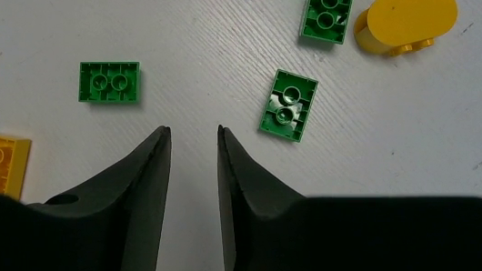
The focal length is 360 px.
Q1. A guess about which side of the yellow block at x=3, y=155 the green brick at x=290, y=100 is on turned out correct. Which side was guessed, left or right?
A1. right

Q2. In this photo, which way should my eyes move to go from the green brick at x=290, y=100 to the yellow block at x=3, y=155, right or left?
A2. left

